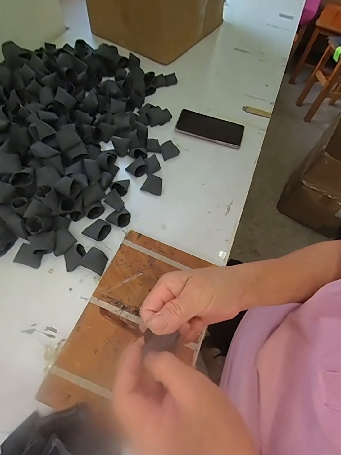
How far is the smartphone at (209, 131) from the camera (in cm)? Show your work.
Opposite edges: (177, 120), (242, 138)
Real span across the line of sight ≈ 16.2 cm
Span in the image = √((242 - 177)² + (138 - 120)²) = 67 px
Focal length ≈ 240 px
Depth = focal length × real span / span in the image = 240 × 16.2 / 67 = 58.0 cm
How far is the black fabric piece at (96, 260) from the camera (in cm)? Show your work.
Opposite edges: (83, 257), (104, 268)
Real span across the line of sight ≈ 4.2 cm
Span in the image = √((104 - 83)² + (268 - 257)²) = 24 px
Depth = focal length × real span / span in the image = 240 × 4.2 / 24 = 42.0 cm
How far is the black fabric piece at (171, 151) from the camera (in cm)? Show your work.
Opposite edges: (162, 156), (179, 149)
Real span across the line of sight ≈ 4.1 cm
Span in the image = √((179 - 162)² + (156 - 149)²) = 18 px
Depth = focal length × real span / span in the image = 240 × 4.1 / 18 = 54.7 cm
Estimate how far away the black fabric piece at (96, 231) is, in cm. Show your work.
Opposite edges: (105, 220), (89, 237)
Real span across the line of sight ≈ 4.2 cm
Span in the image = √((105 - 89)² + (237 - 220)²) = 23 px
Depth = focal length × real span / span in the image = 240 × 4.2 / 23 = 43.8 cm
